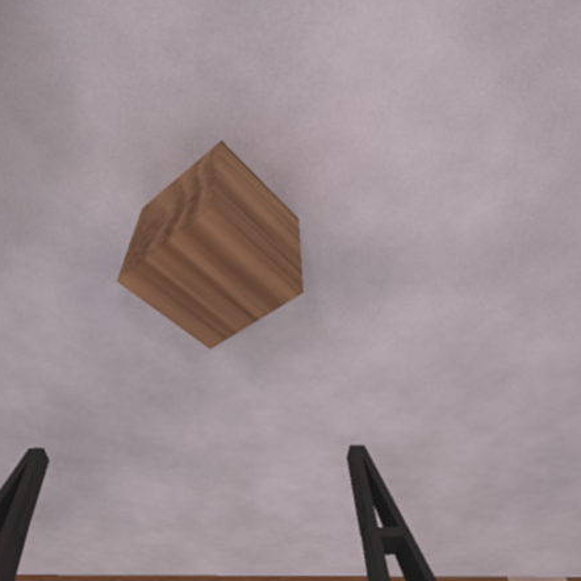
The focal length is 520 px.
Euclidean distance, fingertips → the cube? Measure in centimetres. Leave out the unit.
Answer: 5.7
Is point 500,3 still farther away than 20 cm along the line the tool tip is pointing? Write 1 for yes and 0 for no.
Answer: 0
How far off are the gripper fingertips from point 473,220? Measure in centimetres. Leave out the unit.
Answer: 13.2
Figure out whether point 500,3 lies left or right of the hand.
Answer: right
